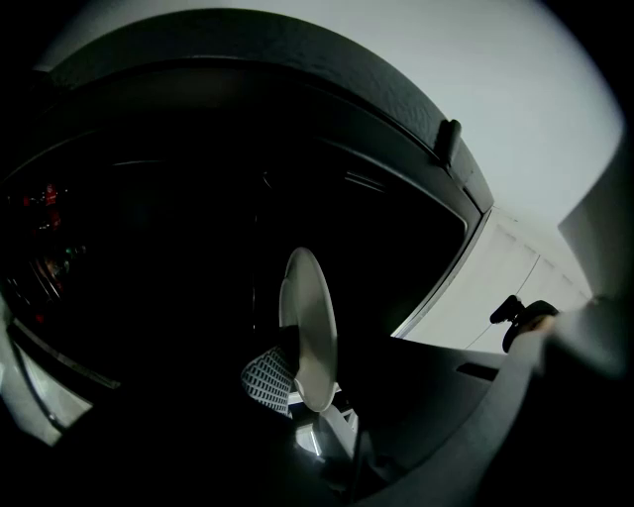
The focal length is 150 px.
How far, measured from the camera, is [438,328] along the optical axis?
50.90 inches

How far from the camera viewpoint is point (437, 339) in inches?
50.67

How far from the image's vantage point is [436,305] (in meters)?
1.314

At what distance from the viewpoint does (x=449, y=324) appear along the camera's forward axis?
1.200 meters

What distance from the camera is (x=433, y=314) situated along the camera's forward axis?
133.8 centimetres

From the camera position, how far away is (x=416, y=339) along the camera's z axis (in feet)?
4.891
